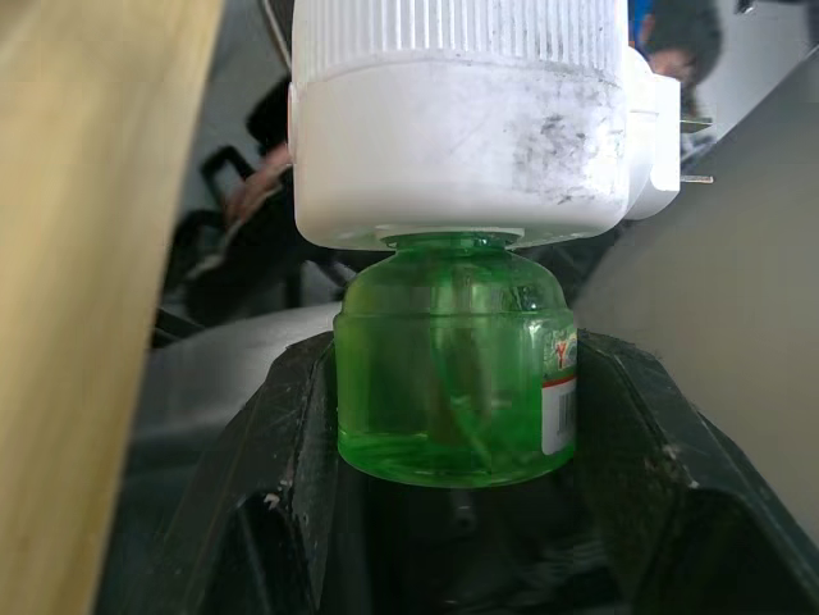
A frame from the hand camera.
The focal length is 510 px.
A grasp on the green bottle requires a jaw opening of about 1.5 inches.
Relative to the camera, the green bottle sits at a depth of 3.0 inches.
